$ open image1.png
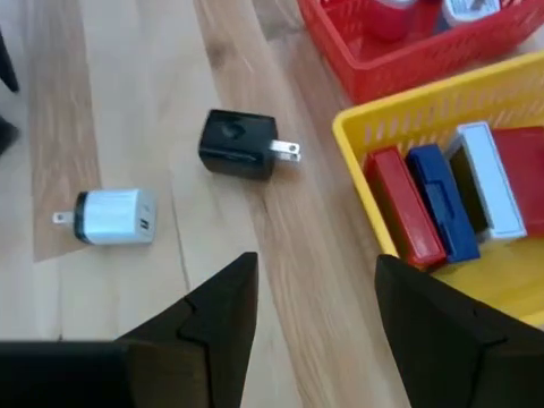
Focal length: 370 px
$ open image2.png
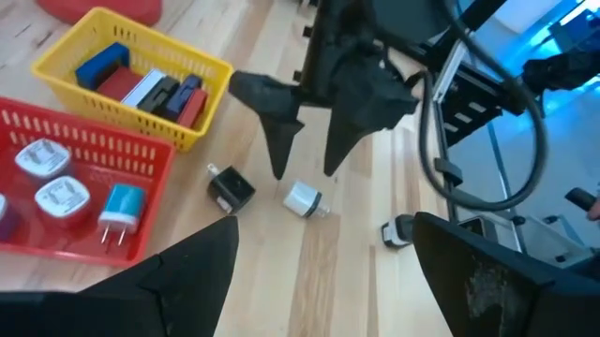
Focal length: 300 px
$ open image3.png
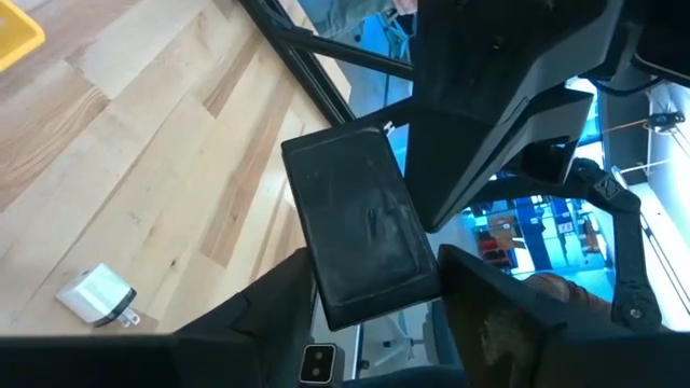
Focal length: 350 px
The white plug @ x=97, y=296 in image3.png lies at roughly 23 centimetres from the camera.
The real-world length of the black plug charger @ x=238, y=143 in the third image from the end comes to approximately 6 centimetres.
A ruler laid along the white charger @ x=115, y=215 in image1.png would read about 6 centimetres.
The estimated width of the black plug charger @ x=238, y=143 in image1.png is 4 centimetres.
